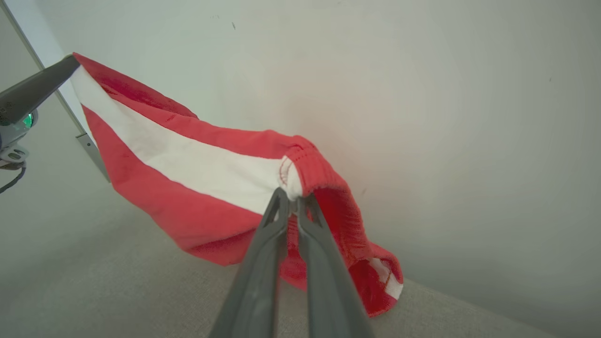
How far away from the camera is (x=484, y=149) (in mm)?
258

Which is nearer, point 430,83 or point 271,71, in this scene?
point 430,83

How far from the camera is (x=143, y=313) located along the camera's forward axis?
23.1 cm

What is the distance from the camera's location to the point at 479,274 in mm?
332

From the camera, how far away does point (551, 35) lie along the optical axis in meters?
0.186

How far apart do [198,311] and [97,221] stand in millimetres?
316

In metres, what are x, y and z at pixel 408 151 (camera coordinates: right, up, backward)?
(0.146, 0.048, -0.312)

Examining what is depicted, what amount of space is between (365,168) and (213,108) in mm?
361

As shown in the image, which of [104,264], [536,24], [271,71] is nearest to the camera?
[536,24]

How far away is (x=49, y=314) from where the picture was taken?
24.2 cm

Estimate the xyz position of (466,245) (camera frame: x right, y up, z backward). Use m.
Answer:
(0.235, -0.083, -0.323)

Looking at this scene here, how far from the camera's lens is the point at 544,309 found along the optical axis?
296 mm

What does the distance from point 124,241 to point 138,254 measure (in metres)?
0.052

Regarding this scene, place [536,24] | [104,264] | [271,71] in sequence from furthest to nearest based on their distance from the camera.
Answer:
[271,71]
[104,264]
[536,24]

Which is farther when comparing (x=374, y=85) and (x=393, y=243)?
(x=393, y=243)

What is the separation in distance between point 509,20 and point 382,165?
199 mm

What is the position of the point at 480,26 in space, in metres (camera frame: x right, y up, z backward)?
(0.171, 0.152, -0.212)

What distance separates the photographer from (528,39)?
19.6 cm

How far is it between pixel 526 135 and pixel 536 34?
94 mm

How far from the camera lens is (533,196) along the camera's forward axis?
9.87 inches

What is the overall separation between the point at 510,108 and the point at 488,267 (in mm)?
220

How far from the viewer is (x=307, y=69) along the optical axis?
1.118 feet

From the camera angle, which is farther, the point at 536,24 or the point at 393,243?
the point at 393,243
